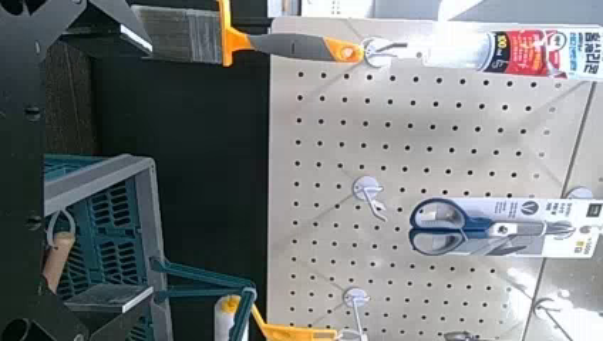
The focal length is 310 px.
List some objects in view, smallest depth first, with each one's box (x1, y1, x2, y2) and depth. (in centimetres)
- wooden handled tool: [43, 232, 75, 293], 32.8 cm
- blue handled scissors: [410, 199, 575, 256], 34.7 cm
- teal plastic basket: [44, 155, 154, 341], 35.4 cm
- metal pegboard hook: [565, 186, 594, 199], 40.5 cm
- white pegboard: [267, 18, 590, 340], 41.0 cm
- metal pegboard hook: [353, 176, 387, 222], 41.8 cm
- white pegboard: [525, 85, 603, 341], 44.2 cm
- metal pegboard hook: [533, 298, 573, 341], 45.1 cm
- metal pegboard hook: [337, 287, 370, 341], 46.1 cm

